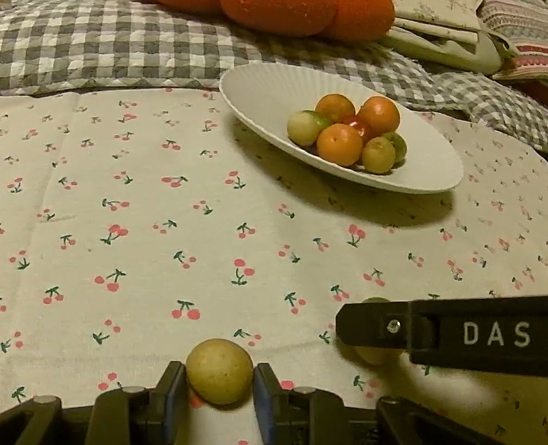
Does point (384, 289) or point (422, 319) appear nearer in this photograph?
point (422, 319)

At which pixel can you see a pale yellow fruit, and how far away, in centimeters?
(219, 371), 13.9 centimeters

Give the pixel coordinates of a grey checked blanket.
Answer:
(35,47)

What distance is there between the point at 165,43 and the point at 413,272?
0.32m

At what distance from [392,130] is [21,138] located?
0.31 meters

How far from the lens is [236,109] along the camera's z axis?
0.859ft

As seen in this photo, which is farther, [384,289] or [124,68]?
[124,68]

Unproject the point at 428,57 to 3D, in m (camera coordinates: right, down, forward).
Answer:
(0.276, -0.293, 0.633)

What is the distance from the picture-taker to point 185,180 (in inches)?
10.66

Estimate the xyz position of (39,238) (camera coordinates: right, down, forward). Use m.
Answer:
(-0.131, 0.006, 0.200)

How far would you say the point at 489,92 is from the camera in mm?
566

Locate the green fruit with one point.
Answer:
[373,353]

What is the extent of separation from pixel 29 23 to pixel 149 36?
136 mm

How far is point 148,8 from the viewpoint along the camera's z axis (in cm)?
42.2

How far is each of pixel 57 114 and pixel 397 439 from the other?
1.169 ft

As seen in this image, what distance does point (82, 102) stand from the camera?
1.103 ft

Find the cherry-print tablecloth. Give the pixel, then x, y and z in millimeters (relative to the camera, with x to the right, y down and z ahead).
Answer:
(62, 237), at (-118, 6, 204)

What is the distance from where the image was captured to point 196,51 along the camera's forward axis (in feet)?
1.26

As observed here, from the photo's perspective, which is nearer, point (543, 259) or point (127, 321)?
point (127, 321)

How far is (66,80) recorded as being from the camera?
33.7cm

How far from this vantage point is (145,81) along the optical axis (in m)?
0.36
